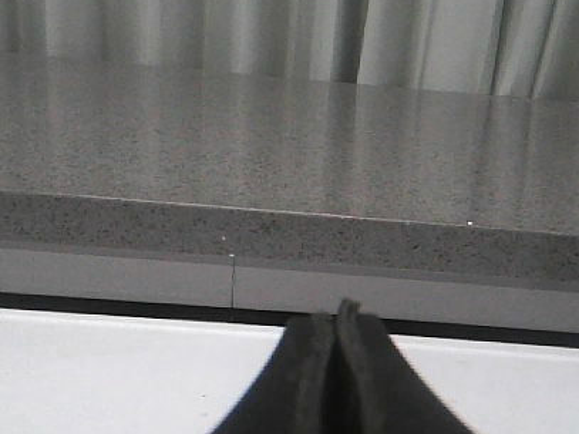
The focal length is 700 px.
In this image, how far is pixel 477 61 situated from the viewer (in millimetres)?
1072

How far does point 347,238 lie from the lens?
52.0 centimetres

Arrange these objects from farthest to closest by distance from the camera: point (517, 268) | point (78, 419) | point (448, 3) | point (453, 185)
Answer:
point (448, 3) → point (453, 185) → point (517, 268) → point (78, 419)

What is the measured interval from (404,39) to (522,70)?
193 mm

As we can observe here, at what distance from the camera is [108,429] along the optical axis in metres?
0.43

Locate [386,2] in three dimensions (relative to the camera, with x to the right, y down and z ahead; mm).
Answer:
(148, -329, 1058)

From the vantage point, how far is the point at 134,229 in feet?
1.73

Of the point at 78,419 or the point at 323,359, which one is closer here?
the point at 323,359

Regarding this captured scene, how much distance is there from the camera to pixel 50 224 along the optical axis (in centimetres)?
53.0

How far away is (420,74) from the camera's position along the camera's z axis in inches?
43.75

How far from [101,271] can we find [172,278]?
0.178ft

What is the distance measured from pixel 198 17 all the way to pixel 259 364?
769 millimetres

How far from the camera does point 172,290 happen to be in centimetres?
55.7

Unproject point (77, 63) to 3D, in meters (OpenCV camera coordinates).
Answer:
(-0.327, -0.238, 1.102)

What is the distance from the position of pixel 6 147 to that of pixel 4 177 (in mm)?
88

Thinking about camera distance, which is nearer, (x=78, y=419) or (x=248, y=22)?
(x=78, y=419)

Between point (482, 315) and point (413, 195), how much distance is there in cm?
11.1

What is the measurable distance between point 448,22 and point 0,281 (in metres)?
0.77

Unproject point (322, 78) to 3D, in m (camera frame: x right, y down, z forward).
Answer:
(0.053, -0.222, 1.115)

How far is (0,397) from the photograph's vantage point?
451 millimetres

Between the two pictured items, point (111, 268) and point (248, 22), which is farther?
point (248, 22)

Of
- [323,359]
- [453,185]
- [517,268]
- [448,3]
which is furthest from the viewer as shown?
[448,3]

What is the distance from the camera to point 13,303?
565 millimetres
